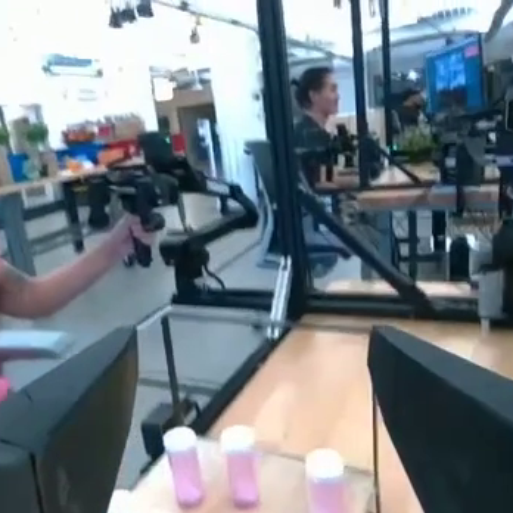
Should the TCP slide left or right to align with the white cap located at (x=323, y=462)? Right.
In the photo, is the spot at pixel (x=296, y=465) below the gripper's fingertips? Yes.
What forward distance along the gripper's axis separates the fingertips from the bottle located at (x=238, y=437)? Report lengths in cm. Approx. 22.1 centimeters.
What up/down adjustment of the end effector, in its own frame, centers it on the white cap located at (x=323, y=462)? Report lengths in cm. Down: 20.5 centimeters.
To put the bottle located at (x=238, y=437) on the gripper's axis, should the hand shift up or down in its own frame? Down.
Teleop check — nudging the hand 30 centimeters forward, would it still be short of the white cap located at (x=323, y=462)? no
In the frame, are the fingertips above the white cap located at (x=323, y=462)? Yes.
